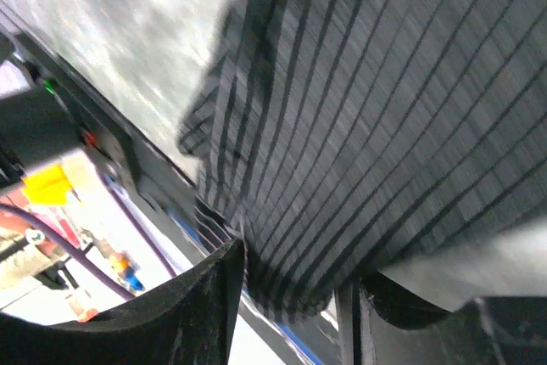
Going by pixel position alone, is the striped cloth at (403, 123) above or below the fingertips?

Above.

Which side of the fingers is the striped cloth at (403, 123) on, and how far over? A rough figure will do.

Right: 3 cm.

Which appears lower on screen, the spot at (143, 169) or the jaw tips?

The jaw tips.

